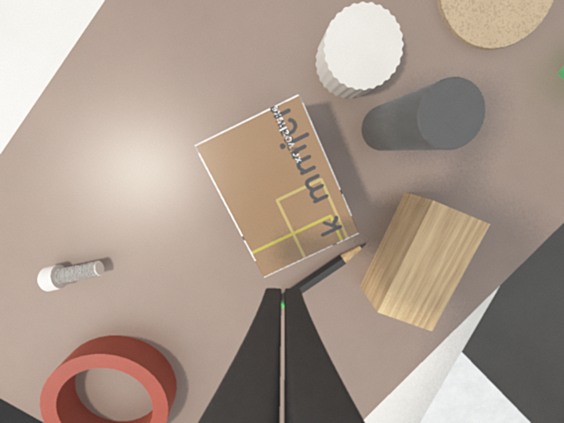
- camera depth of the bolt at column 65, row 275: 0.224 metres.
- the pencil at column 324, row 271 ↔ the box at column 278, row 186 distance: 0.098 metres.
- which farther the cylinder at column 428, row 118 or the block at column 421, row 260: The block.
